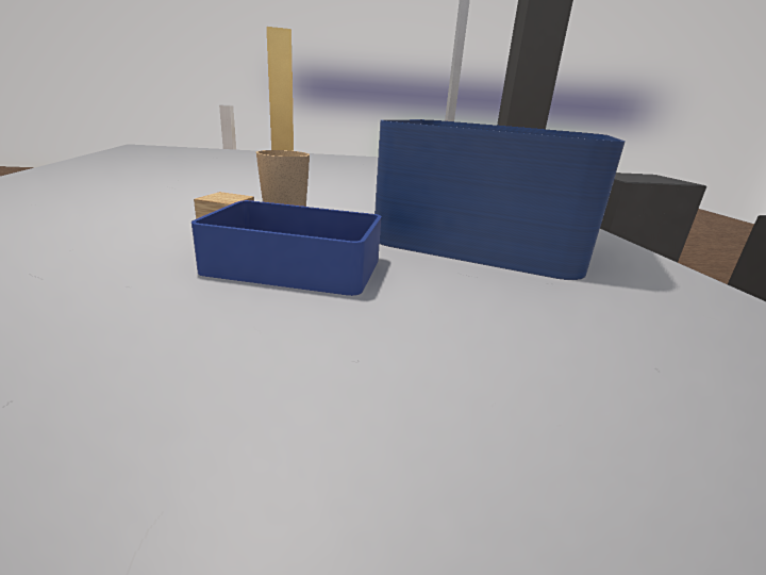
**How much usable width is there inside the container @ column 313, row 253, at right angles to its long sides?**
8.3 centimeters

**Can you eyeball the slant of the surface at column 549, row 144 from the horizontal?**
90°

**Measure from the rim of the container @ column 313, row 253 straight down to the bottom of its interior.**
3.9 centimeters

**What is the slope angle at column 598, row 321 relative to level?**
0°

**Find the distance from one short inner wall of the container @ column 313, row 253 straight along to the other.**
12.9 centimeters

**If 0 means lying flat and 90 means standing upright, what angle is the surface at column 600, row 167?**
90°

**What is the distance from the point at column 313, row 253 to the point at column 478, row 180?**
16.7 centimeters

